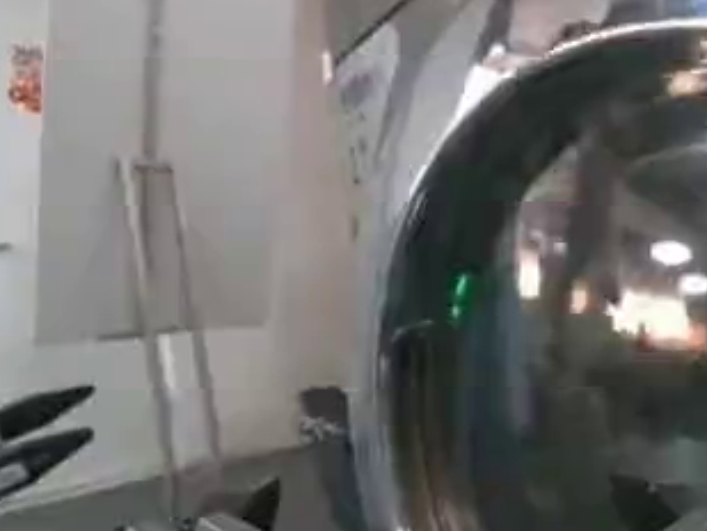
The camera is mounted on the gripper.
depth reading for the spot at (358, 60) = 57 centimeters
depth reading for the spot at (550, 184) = 43 centimeters
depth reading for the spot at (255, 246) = 184 centimeters
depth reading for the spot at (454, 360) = 50 centimeters
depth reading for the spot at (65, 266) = 153 centimeters
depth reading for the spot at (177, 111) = 165 centimeters
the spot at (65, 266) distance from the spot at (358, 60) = 112 centimeters
